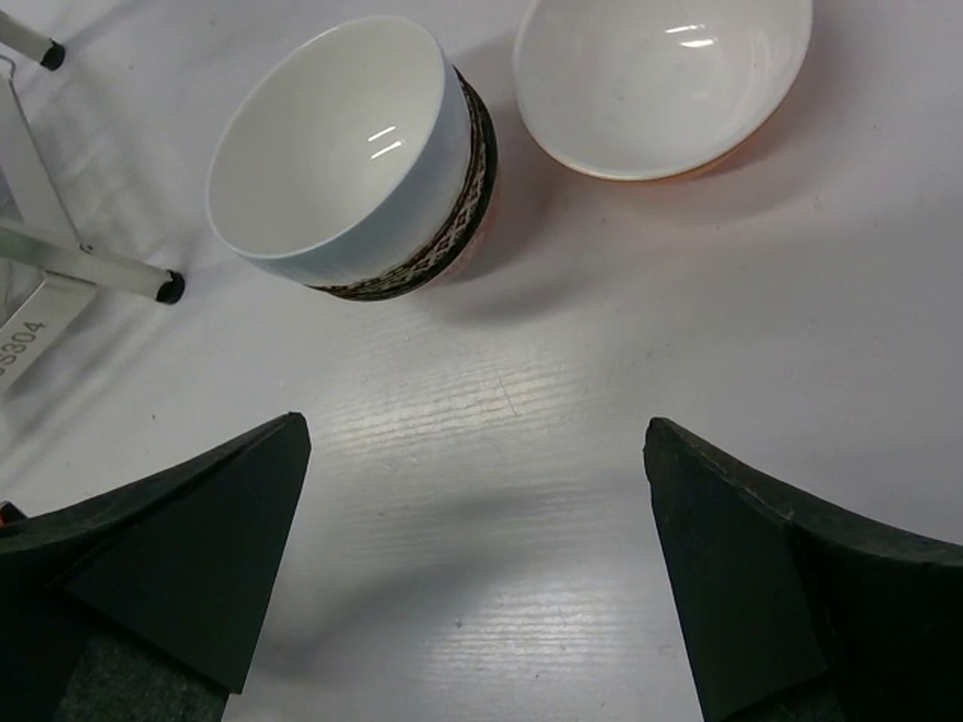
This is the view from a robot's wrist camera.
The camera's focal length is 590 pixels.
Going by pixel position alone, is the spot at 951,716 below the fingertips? Yes
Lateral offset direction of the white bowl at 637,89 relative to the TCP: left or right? Right
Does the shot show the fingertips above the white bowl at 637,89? No
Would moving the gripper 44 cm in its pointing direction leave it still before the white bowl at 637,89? No
